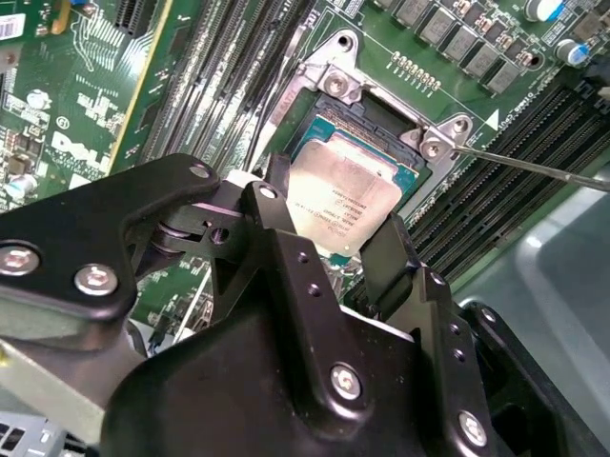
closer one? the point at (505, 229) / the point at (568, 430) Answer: the point at (568, 430)
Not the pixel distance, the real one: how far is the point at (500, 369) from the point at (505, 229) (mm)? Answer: approx. 89mm
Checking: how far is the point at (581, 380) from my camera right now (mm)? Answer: approx. 130mm
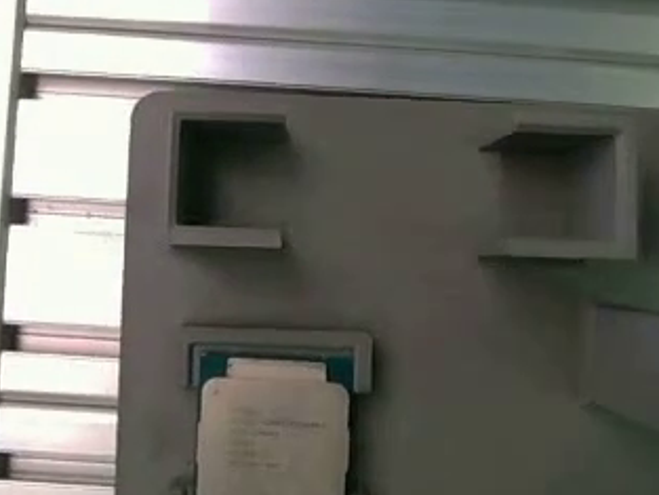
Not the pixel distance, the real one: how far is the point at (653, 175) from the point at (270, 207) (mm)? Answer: approx. 120mm
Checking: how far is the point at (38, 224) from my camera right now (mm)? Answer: approx. 259mm
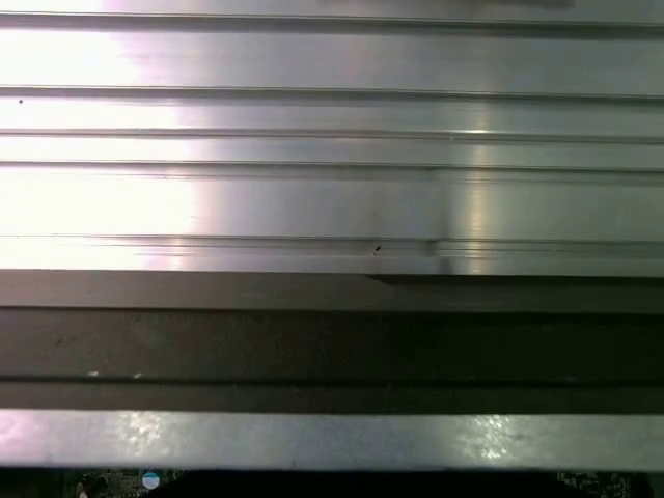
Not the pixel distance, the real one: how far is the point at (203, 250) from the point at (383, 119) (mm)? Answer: approx. 122mm
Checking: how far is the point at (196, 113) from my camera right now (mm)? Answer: approx. 216mm
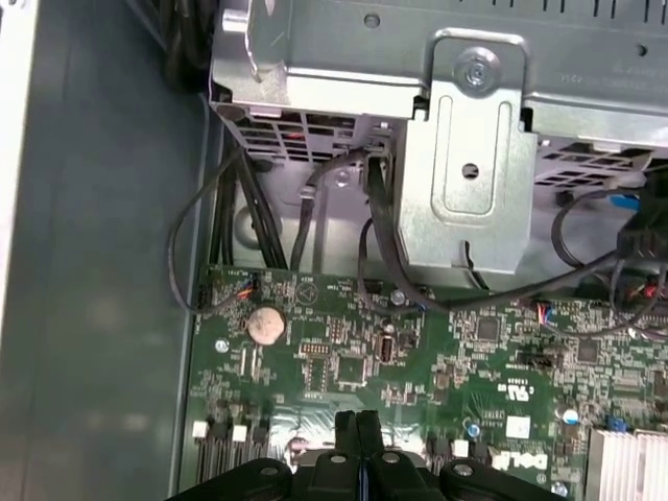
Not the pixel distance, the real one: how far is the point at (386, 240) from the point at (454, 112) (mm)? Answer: approx. 53mm
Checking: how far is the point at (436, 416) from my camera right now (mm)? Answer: approx. 230mm
